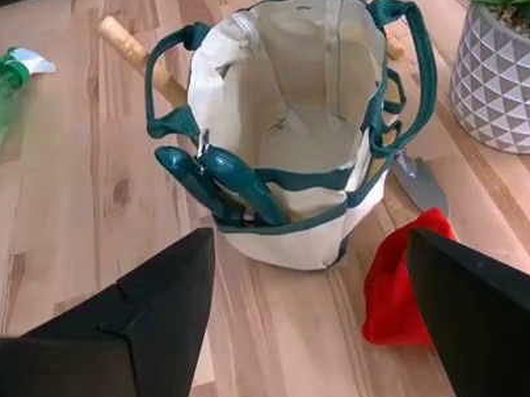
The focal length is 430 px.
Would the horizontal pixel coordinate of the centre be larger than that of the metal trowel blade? No
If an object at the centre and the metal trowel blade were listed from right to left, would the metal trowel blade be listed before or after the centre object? Before
